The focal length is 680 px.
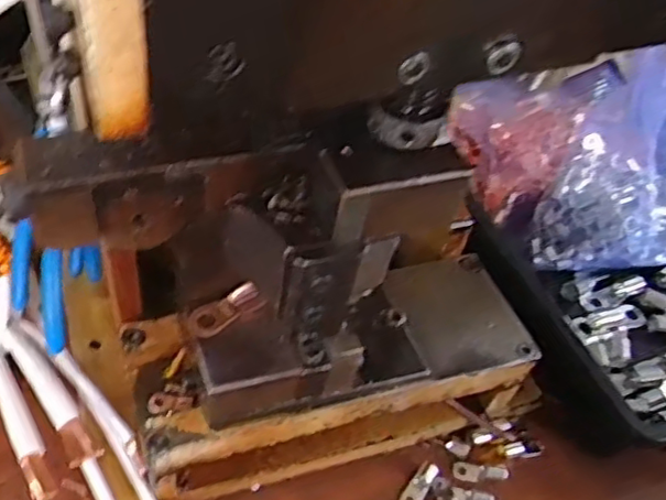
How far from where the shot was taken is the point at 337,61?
222 mm

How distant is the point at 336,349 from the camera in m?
0.354

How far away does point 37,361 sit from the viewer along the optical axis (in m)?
0.389

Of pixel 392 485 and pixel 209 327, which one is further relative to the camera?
pixel 392 485

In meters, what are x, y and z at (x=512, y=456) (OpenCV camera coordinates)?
(0.117, 0.139, 0.474)

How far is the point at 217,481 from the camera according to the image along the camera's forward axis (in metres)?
0.420

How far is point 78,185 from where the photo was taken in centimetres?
25.2

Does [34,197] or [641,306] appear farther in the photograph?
[641,306]

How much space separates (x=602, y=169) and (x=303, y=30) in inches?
16.31

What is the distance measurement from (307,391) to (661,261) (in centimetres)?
35.7

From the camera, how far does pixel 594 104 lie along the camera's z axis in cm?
61.4

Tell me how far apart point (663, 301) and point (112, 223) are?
0.459 m

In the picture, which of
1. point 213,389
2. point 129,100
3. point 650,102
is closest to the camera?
point 129,100

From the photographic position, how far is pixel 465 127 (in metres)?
0.642

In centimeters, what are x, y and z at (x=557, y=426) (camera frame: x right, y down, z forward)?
(15.6, 12.6, 51.0)

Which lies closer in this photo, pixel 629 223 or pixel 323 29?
pixel 323 29

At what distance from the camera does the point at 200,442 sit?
36.2 cm

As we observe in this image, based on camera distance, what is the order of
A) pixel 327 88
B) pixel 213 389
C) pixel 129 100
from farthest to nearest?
pixel 213 389
pixel 327 88
pixel 129 100

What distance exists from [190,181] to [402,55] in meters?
0.097

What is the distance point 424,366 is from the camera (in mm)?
407

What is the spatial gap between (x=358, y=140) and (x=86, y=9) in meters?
0.131

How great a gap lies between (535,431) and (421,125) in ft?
0.990

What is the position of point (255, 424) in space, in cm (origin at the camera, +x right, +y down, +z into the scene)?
(-4.4, 9.7, 37.4)
